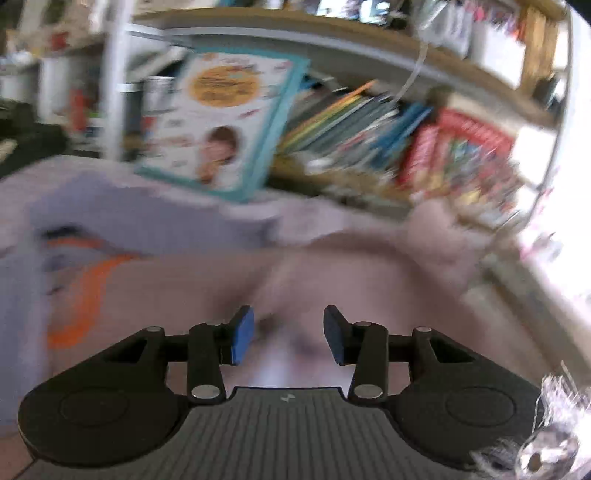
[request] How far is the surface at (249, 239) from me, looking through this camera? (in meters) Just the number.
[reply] 0.314
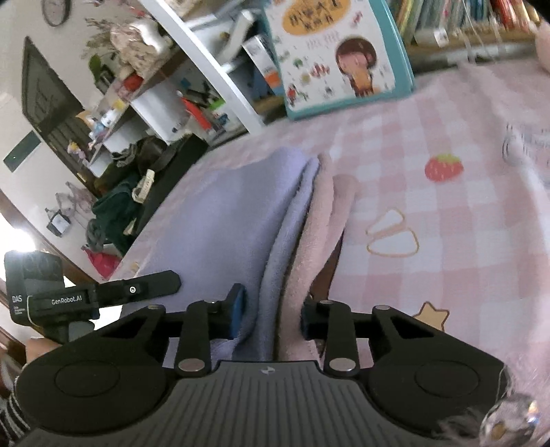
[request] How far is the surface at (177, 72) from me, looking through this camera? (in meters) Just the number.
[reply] 0.841
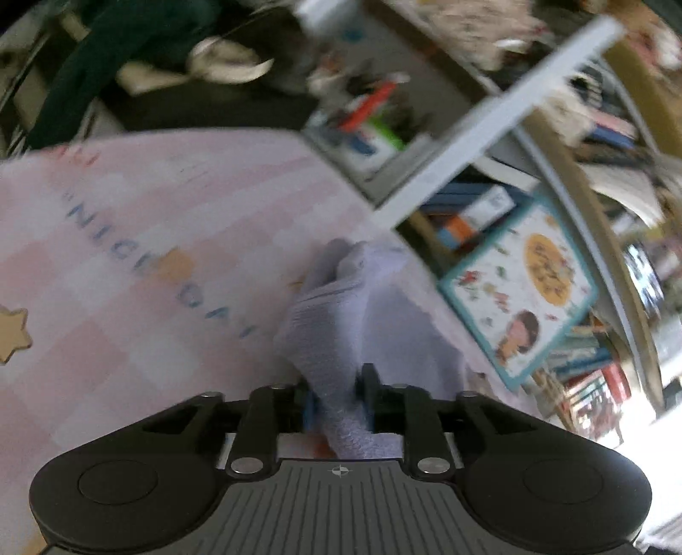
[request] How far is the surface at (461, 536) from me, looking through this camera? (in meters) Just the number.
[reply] 0.039
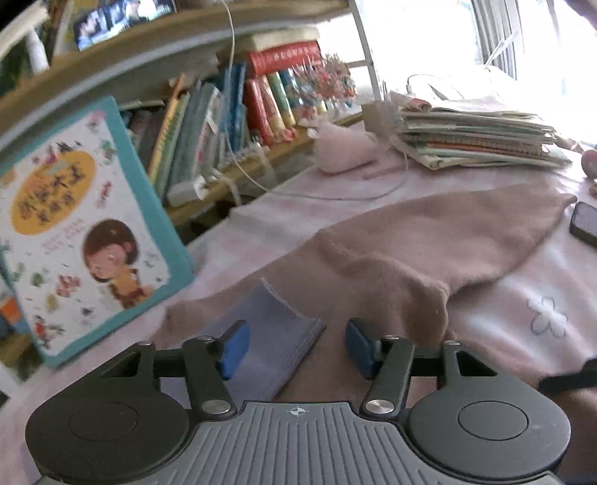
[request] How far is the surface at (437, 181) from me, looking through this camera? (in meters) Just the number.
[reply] 0.330
